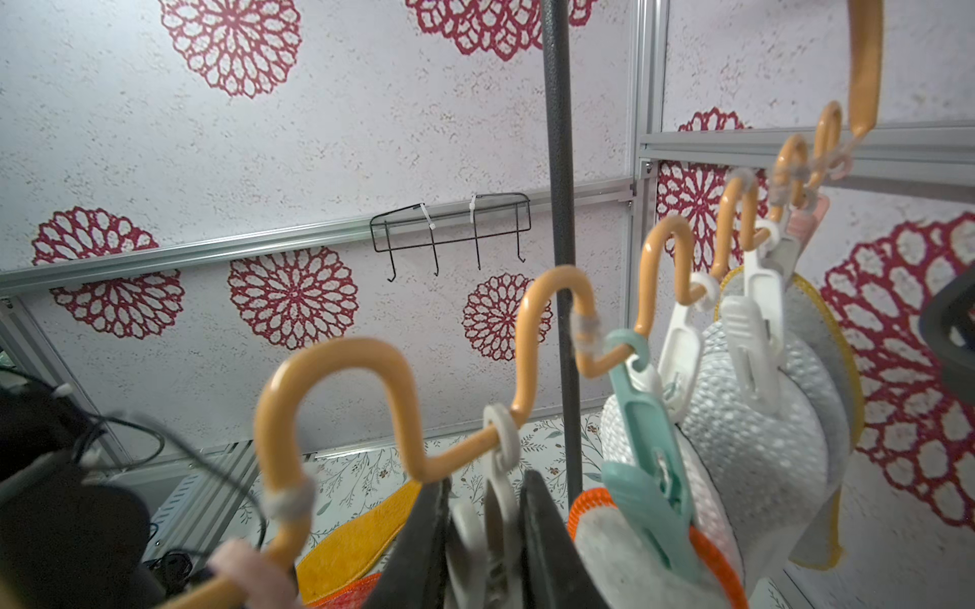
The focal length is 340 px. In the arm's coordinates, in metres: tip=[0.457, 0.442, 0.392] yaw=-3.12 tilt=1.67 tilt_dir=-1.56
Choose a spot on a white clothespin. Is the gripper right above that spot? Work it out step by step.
White clothespin: pixel (498, 506)
Spot straight below the gripper: (485, 492)
Error right in the image ≈ 0.004 m
Error up in the image ≈ -0.010 m
Image right, in the arm's axes = (cos(yaw), sin(yaw)) = (cos(-3.12), sin(-3.12)) = (-1.000, -0.022)
Image up, in the arm's axes = (-sin(yaw), cos(yaw)) = (0.022, -1.000)
Move = error right * image right + error up * image up = 0.004 * (-1.000, -0.022) + (-0.010) * (0.022, -1.000) = (-0.004, 0.010) m
Goal = tip + move = (0.457, 0.442) + (-0.004, 0.010) = (0.453, 0.452) m
Length of the move = sqrt((-0.004)^2 + 0.010^2) = 0.011 m
Lined up (within 0.02 m)? 0.011 < 0.02, so yes
